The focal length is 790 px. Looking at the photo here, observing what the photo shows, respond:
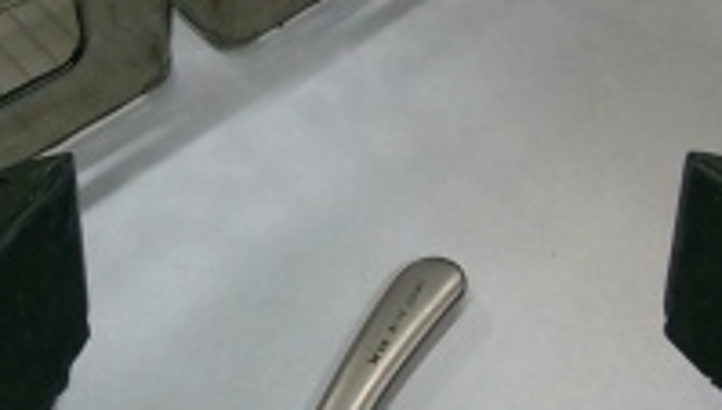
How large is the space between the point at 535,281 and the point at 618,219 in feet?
0.126

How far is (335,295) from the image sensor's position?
0.724 feet

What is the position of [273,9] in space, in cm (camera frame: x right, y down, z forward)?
(-2.9, -6.6, 25.8)

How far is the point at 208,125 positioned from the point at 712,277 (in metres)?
0.176

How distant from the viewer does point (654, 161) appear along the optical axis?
267 millimetres

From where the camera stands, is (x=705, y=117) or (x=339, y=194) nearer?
(x=339, y=194)

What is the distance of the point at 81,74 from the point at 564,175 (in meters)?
0.152

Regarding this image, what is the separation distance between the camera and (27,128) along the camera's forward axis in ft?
0.692

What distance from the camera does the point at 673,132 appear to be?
0.903 ft

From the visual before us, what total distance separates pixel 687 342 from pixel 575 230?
0.488ft

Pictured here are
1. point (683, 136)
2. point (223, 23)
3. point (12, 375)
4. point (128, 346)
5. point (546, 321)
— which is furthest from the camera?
point (683, 136)

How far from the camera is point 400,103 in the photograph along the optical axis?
26.1 cm

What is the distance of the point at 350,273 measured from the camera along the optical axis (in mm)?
225

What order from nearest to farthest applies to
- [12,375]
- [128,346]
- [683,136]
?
[12,375], [128,346], [683,136]

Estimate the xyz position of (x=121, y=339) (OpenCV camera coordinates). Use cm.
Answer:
(-6.2, 3.5, 20.3)

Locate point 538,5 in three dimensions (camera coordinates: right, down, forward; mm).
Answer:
(67, -76, 298)

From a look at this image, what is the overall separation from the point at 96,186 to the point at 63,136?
0.061 ft

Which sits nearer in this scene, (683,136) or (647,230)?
(647,230)

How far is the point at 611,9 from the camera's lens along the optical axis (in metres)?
0.304

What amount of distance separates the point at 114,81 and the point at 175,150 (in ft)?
0.091

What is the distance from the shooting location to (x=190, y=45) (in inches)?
10.18

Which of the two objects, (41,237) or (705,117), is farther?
(705,117)

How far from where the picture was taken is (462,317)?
22.4 centimetres
